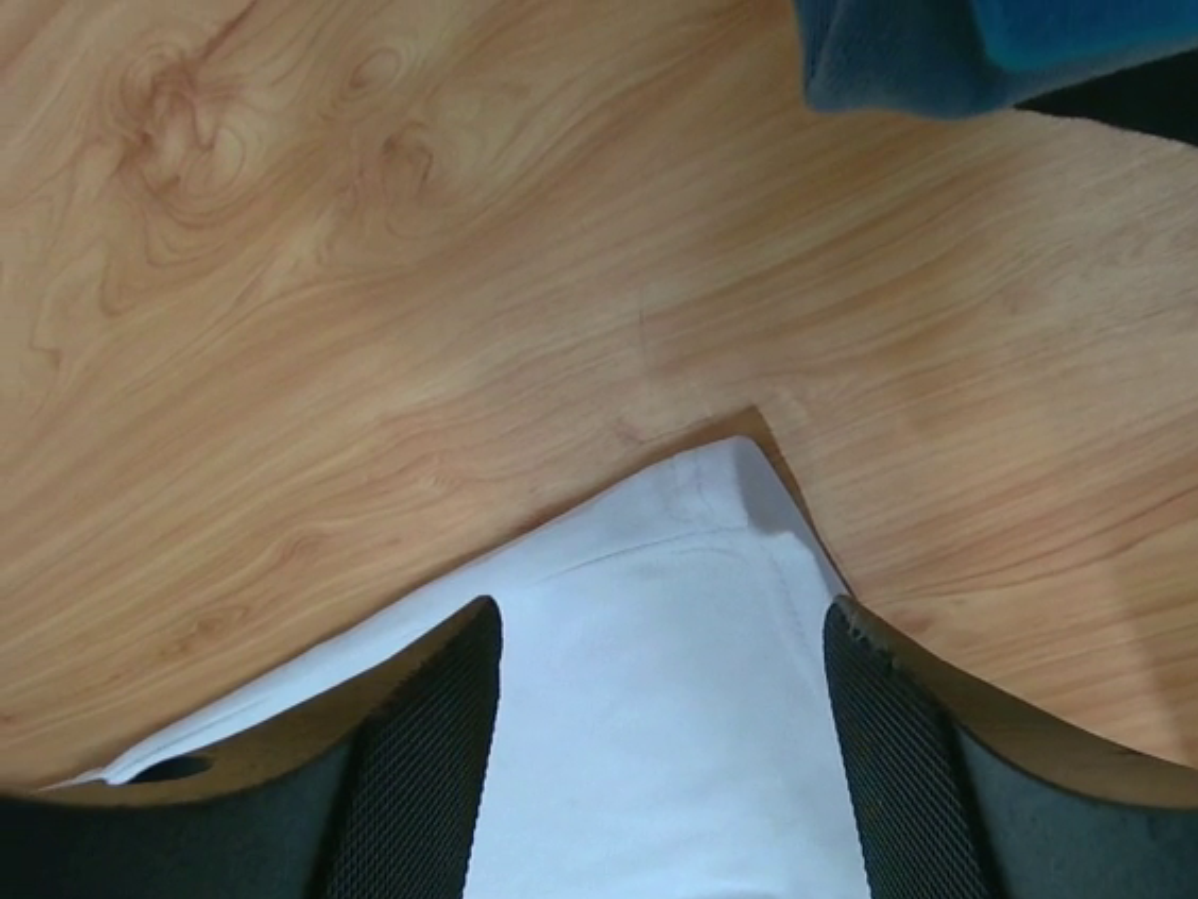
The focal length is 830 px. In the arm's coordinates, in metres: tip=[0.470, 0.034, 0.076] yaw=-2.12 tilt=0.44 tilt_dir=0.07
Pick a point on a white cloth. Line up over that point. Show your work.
White cloth: pixel (668, 868)
Spot straight below the gripper: (720, 495)
Error right in the picture: about -0.016 m
Error up in the picture: about -0.150 m
Picture right, in the arm's axes = (cos(yaw), sin(yaw)) = (cos(-2.12), sin(-2.12)) = (-0.522, -0.853)
Picture up, in the arm's axes = (-sin(yaw), cos(yaw)) = (0.853, -0.522)
Move = error right * picture right + error up * picture up = -0.016 * (-0.522, -0.853) + (-0.150) * (0.853, -0.522) = (-0.120, 0.092) m
New position = tip + move = (0.470, 0.034) + (-0.120, 0.092) = (0.350, 0.126) m
Length of the move = sqrt((-0.120)^2 + 0.092^2) = 0.151 m
Already lined up (within 0.02 m)? 0.151 >= 0.02, so no
